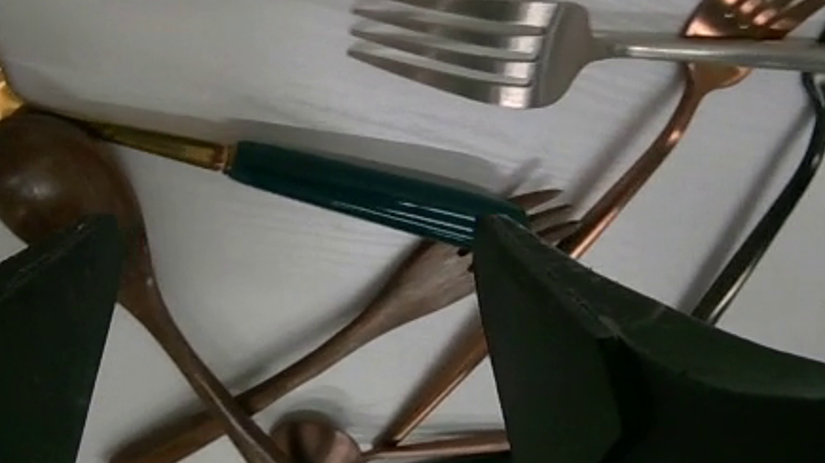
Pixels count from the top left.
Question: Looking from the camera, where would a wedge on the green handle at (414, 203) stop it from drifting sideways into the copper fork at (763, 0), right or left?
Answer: right

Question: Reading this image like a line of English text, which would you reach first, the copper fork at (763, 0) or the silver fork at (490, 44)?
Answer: the silver fork

